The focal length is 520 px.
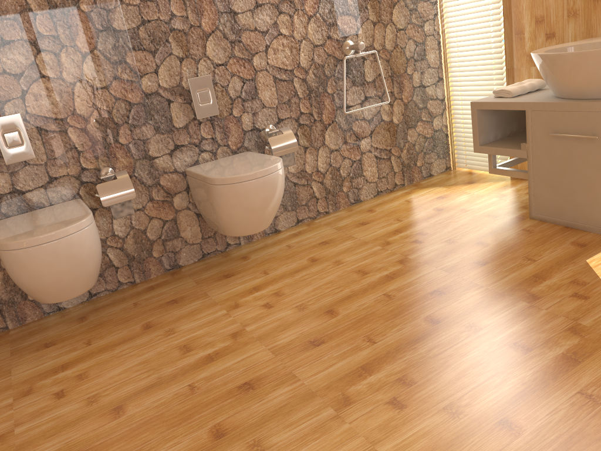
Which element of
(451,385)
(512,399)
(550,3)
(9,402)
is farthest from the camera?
(550,3)

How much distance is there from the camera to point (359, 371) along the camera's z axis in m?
1.65

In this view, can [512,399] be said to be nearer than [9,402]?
Yes

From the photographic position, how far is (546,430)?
1295 millimetres

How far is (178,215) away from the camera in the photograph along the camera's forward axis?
2.68 meters

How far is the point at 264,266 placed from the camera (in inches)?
102

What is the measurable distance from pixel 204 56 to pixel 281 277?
1.16 metres

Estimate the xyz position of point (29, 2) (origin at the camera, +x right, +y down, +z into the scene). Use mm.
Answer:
(-1133, -930, 2173)

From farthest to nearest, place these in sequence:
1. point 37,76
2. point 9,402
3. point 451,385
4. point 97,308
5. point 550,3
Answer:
point 550,3, point 97,308, point 37,76, point 9,402, point 451,385

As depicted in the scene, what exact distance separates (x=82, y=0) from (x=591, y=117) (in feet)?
7.26

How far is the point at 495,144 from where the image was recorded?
2663mm

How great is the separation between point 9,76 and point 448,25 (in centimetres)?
249

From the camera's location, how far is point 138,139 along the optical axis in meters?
2.50

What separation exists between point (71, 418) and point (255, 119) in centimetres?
169

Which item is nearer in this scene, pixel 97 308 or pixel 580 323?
pixel 580 323

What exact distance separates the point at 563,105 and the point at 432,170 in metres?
1.29

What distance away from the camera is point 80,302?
99.4 inches

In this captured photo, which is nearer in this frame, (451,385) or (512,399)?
(512,399)

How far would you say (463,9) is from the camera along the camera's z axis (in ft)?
10.2

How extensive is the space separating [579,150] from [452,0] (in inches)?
56.3

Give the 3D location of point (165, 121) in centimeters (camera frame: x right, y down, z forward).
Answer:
(-66, -51, 255)

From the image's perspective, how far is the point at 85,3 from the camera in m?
2.27

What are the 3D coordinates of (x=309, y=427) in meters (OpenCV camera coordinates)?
(0.03, 0.56, 1.45)
